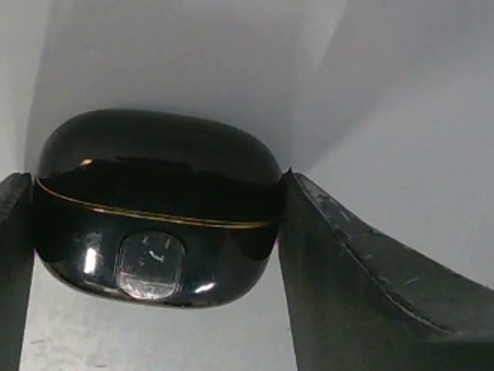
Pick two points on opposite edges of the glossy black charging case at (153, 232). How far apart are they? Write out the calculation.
True size ≈ 4.0 cm
Edge pixels: (146, 303), (167, 115)
Size in the image = √((167 - 146)² + (303 - 115)²) = 189 px
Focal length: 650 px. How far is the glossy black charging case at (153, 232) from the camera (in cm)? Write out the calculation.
Distance = focal length × true size / size in the image = 650 × 4.0 / 189 = 13.8 cm
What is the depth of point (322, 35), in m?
0.14
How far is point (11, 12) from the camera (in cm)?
13.5
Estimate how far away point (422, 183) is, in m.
0.15
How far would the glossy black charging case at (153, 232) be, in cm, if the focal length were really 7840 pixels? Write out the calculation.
Distance = focal length × true size / size in the image = 7840 × 4.0 / 189 = 165.9 cm
